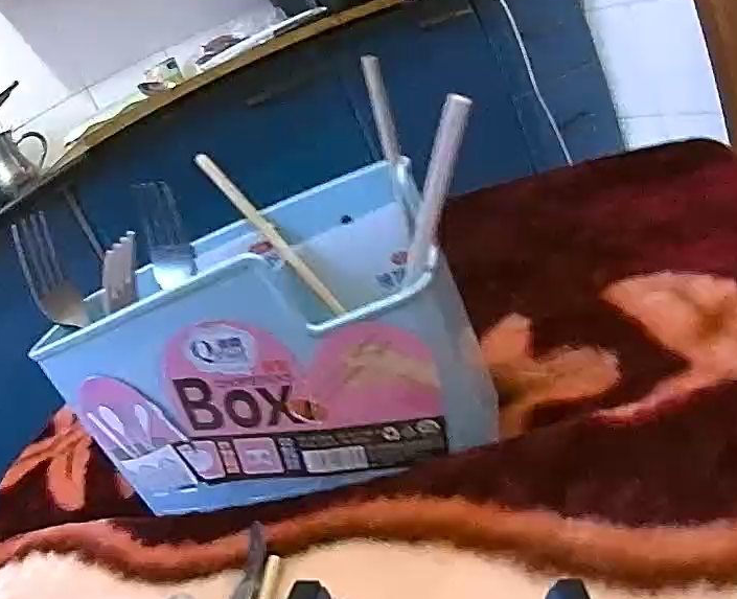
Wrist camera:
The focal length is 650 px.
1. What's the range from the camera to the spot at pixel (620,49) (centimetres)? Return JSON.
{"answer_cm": 142.4}
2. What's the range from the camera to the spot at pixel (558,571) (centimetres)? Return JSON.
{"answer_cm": 17.6}
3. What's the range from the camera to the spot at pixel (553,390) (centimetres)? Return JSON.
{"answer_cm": 28.0}
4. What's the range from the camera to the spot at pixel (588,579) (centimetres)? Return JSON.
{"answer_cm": 16.8}
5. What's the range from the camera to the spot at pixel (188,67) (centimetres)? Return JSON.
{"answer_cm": 133.1}
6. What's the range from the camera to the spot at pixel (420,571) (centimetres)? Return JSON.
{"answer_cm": 20.0}
